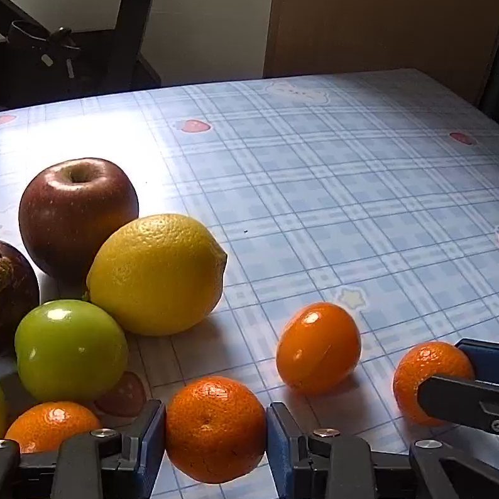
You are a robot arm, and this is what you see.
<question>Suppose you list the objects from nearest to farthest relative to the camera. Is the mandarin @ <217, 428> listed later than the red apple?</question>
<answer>No</answer>
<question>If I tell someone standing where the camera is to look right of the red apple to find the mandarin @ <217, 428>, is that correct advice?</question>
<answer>Yes</answer>
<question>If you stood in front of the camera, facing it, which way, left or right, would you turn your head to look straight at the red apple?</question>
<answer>Right</answer>
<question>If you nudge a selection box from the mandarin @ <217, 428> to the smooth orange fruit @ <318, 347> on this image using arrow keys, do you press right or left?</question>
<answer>Right</answer>
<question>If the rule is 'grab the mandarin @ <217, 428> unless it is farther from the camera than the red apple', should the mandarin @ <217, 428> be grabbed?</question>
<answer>Yes</answer>
